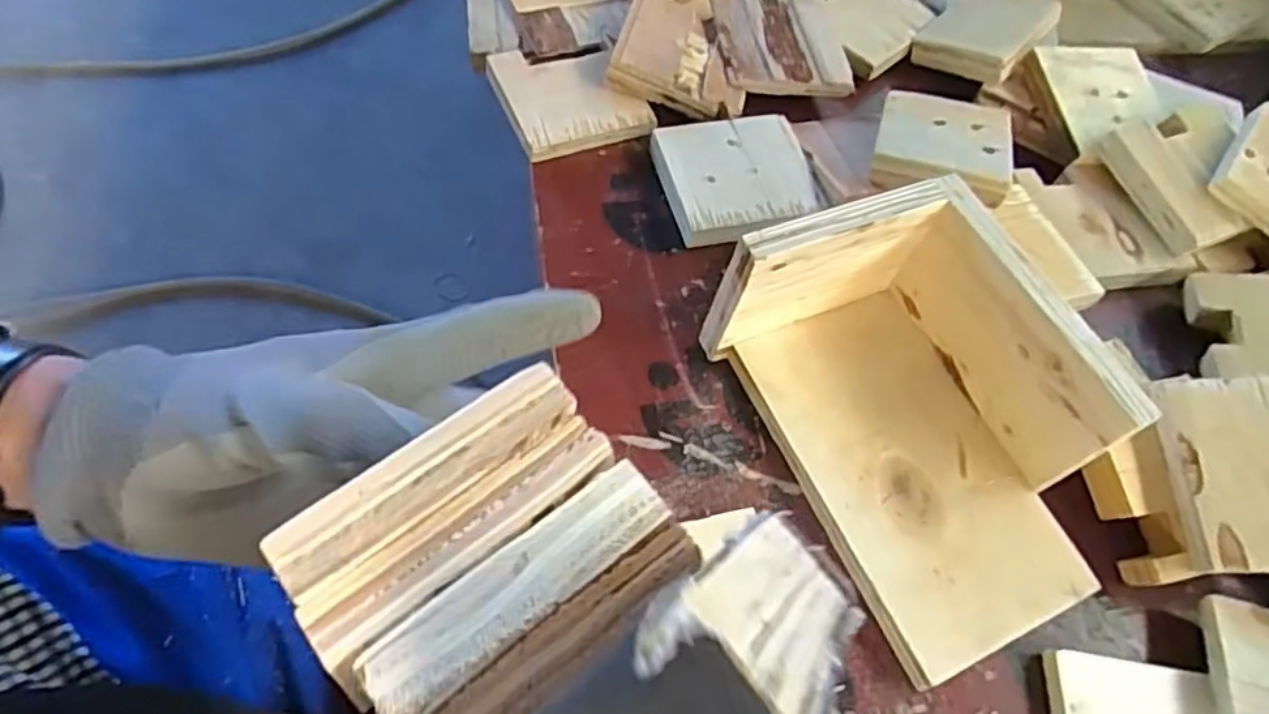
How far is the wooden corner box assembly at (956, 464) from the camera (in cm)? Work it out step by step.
Edge pixels: (810, 214), (1063, 614)
Real size ≈ 21.7 cm
Size in pixels = sqrt((1063 - 810)^2 + (614 - 214)^2) = 473 px
Focal length ≈ 770 px
Depth = focal length * real size / size in pixels = 770 * 21.7 / 473 = 35.3 cm
